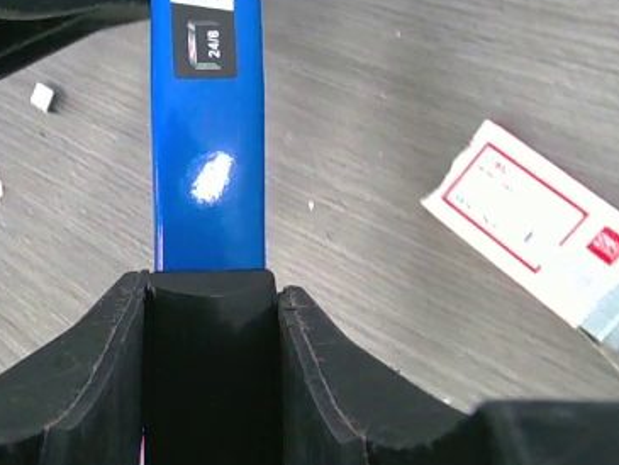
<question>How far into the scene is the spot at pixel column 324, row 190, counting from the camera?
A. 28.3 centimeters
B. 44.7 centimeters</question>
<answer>A.</answer>
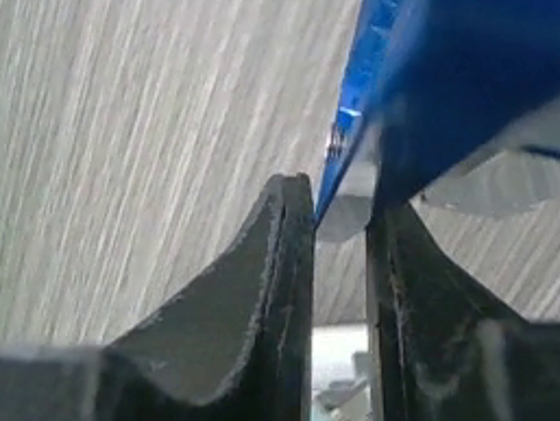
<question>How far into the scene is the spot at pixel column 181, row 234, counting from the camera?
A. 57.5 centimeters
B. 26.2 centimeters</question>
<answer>B.</answer>
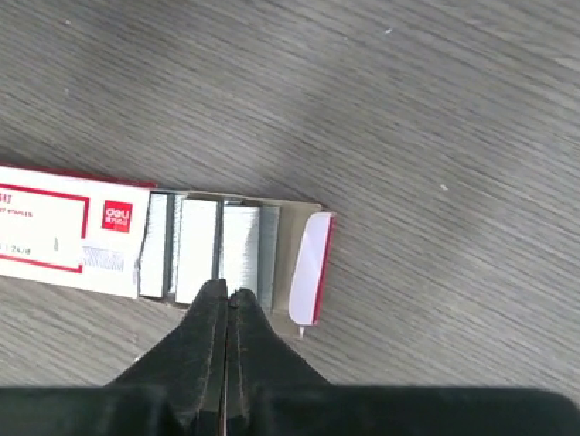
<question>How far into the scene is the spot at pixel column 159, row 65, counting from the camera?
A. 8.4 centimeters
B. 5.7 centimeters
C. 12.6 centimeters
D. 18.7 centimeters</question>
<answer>D.</answer>
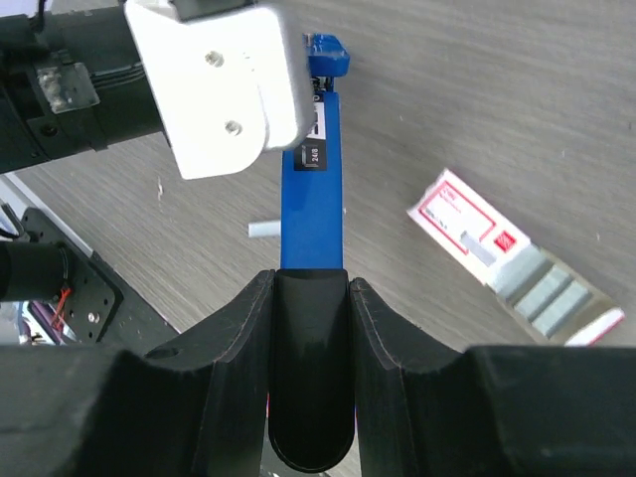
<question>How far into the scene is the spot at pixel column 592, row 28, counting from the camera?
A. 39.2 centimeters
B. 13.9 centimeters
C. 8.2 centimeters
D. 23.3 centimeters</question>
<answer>D.</answer>
